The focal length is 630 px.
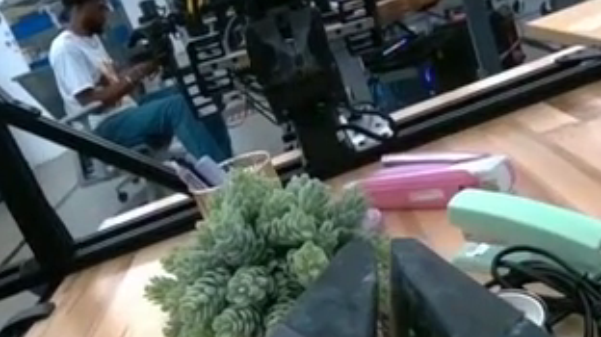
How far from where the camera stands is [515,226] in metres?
0.41

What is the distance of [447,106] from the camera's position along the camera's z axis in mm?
782

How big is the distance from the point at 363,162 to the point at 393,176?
0.520 ft

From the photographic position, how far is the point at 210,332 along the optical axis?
0.31 m

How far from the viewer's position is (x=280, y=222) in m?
0.34

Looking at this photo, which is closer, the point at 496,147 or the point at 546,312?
the point at 546,312

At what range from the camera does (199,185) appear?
1.865 feet

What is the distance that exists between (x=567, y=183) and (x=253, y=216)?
0.997 feet

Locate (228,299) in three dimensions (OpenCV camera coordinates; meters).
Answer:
(-0.035, 0.065, 0.313)

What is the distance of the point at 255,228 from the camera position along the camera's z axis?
349 mm

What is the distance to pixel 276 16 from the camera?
579 mm

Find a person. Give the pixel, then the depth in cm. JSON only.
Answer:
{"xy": [106, 62], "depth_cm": 322.5}

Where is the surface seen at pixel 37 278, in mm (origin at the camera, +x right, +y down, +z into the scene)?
(-315, 132, 770)

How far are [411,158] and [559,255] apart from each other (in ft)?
0.84

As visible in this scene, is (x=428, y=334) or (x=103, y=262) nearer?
(x=428, y=334)

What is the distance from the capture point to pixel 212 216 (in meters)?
0.36

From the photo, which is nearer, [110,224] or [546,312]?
[546,312]

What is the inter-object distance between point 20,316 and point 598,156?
23.75 inches
